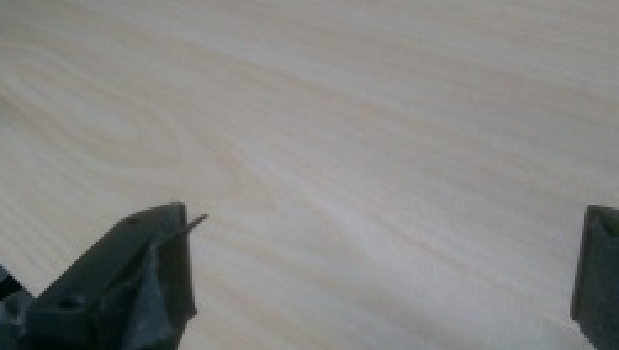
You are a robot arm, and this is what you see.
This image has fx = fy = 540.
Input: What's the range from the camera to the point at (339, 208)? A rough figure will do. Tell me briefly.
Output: Its depth is about 7 inches.
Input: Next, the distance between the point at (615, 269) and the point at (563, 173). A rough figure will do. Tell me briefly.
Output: I'd say 3 inches.
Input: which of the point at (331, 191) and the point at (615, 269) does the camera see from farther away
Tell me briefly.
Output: That would be the point at (331, 191).
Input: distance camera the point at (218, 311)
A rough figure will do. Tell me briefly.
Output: It's about 7 inches away.
